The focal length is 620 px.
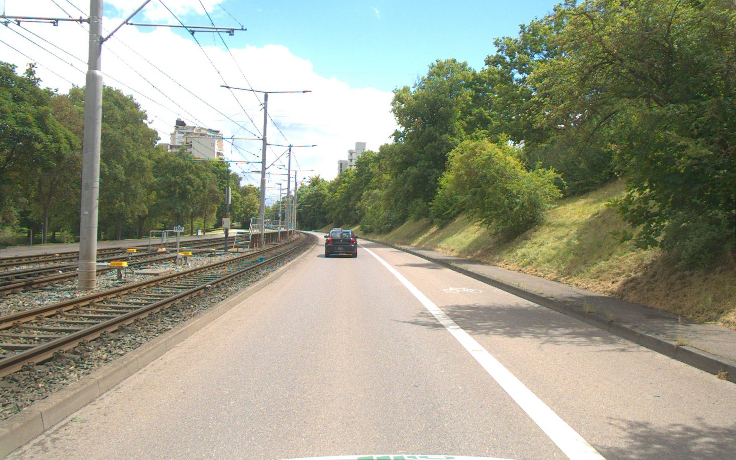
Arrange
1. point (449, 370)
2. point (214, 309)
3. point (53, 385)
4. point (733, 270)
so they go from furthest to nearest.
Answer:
point (733, 270) → point (214, 309) → point (449, 370) → point (53, 385)

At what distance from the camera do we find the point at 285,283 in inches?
675

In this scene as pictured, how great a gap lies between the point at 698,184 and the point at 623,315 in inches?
134

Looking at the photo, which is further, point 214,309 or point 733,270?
point 733,270

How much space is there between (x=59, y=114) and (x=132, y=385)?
36035mm

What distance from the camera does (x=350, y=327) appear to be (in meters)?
9.76

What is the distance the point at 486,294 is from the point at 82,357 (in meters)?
10.2

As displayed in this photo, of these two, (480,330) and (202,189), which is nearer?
(480,330)

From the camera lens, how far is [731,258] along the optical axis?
1144cm

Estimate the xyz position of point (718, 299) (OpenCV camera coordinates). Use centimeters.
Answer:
(576, 116, 1034)

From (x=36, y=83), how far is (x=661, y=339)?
3269 cm

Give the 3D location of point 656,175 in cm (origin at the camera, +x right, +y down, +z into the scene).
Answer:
(561, -95, 1229)

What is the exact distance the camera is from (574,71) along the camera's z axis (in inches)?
508

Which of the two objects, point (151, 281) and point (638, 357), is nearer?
point (638, 357)

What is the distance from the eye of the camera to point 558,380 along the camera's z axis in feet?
21.4

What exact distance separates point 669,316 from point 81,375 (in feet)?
28.5

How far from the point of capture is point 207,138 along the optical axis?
147 feet

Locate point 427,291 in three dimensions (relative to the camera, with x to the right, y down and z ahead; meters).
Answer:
(1.36, 1.57, 15.70)

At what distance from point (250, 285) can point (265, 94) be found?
105 ft

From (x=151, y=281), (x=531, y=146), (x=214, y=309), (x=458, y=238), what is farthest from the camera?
(x=531, y=146)

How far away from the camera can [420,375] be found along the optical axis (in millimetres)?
6652

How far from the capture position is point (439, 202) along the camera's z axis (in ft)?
160

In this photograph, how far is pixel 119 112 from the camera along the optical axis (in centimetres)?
4435
